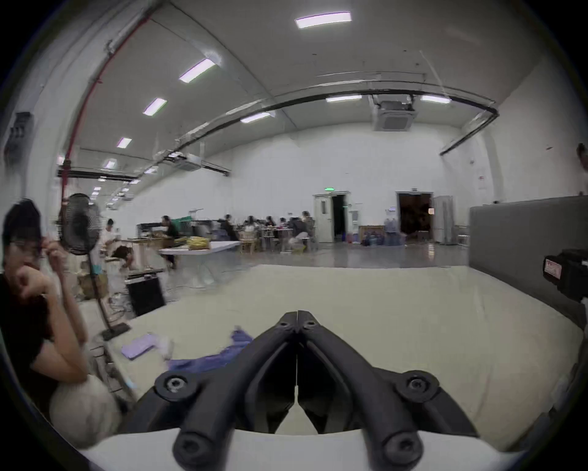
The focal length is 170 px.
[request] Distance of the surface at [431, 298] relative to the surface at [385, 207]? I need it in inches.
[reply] 263 inches.
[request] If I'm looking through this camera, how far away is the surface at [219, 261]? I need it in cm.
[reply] 426 centimeters.
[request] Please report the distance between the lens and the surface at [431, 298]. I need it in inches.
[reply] 26 inches.
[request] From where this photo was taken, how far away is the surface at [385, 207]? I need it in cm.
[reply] 644 centimeters.
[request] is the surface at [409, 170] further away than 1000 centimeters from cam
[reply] No.
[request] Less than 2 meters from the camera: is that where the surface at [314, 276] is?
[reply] Yes.
